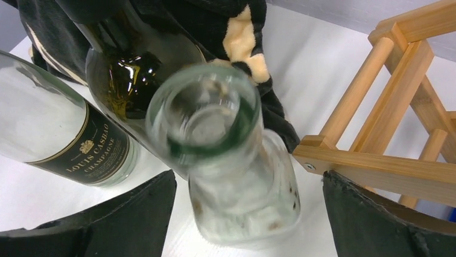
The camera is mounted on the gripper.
- Along the approach axis only, how far from the fingertips to the wine bottle at (138, 54)? Roughly is fine.
- around 41 mm
- Which way is the wine bottle at (138, 54), left or right of the gripper jaws?
- left
